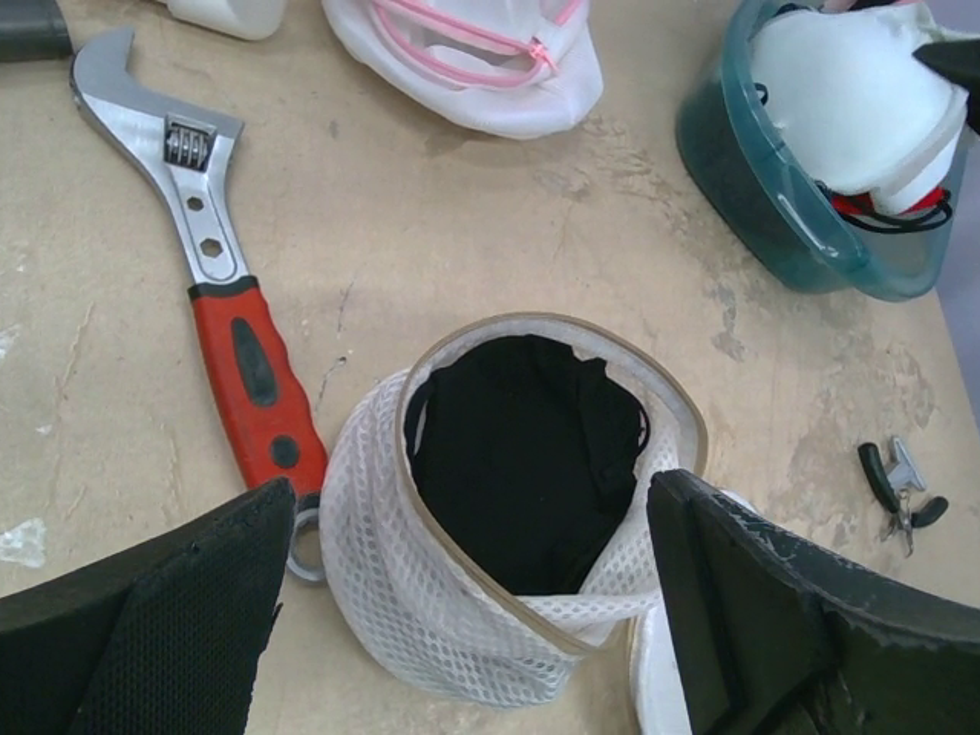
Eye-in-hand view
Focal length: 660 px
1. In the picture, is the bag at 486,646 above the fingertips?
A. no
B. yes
A.
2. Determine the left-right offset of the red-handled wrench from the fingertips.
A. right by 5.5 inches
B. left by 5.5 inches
B.
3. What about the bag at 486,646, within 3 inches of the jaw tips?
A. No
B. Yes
A.
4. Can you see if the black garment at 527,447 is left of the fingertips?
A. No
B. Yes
A.
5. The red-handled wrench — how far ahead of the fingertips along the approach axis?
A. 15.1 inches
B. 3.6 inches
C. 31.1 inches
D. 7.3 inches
D.
